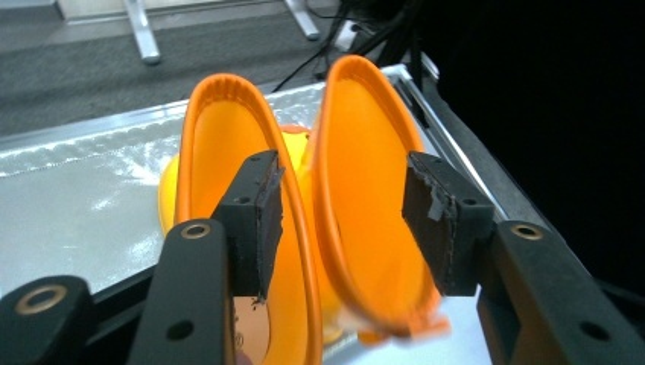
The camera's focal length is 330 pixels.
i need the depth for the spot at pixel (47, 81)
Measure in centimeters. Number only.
116.5
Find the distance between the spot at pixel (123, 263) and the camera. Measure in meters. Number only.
0.270
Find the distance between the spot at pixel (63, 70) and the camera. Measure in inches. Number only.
47.1
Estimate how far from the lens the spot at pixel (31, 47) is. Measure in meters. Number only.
1.211
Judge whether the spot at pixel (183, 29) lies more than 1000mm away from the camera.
Yes.
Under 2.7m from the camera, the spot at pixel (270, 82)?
Yes.
